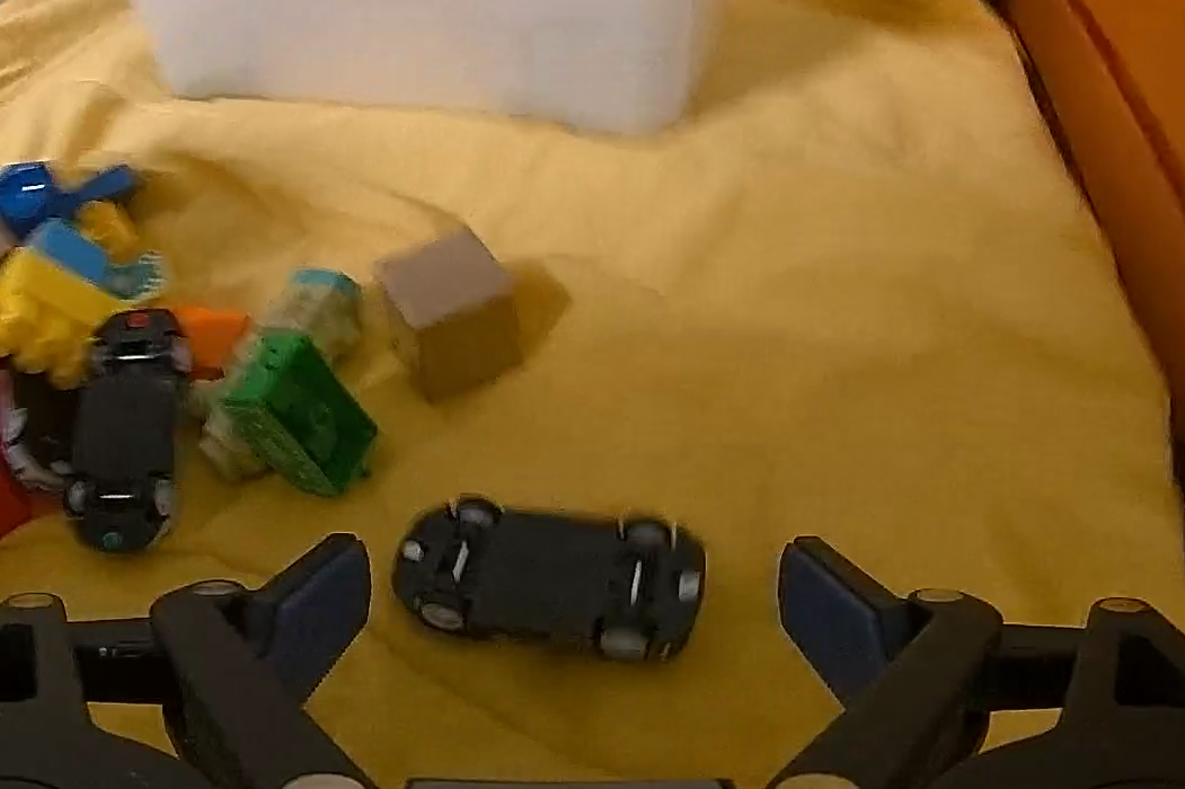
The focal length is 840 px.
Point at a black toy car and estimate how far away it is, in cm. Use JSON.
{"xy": [608, 585], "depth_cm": 16.4}
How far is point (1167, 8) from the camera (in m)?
0.217
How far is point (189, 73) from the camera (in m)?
0.328
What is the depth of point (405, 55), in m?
0.294
